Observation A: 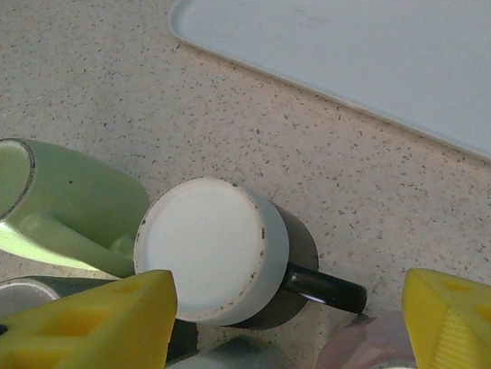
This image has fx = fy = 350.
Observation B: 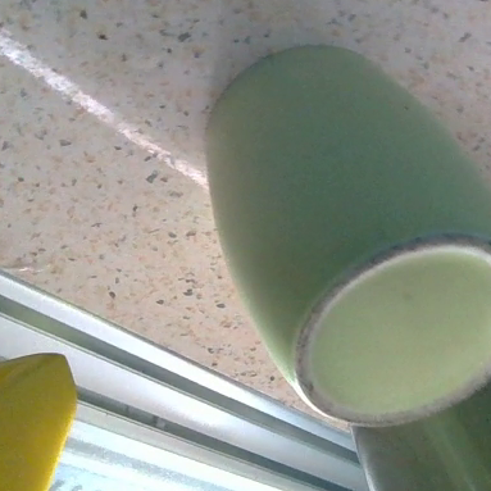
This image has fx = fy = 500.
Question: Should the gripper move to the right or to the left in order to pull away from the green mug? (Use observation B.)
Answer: Left.

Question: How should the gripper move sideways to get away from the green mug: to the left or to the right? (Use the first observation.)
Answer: Right.

